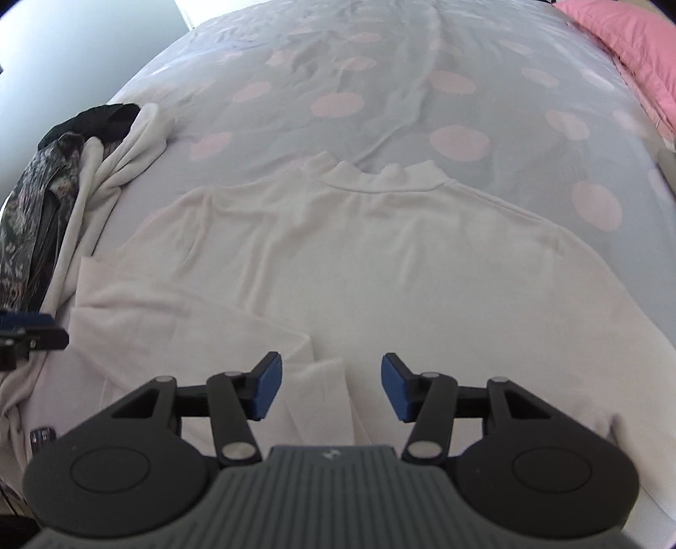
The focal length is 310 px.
[request] which of pixel x=432, y=231 and pixel x=257, y=26 does the camera see from farther away
[reply] Pixel x=257, y=26
[request] distance from camera to pixel x=188, y=235?
[reply] 0.317 m
[request] i need the depth for pixel x=207, y=170
[reply] 0.368 m
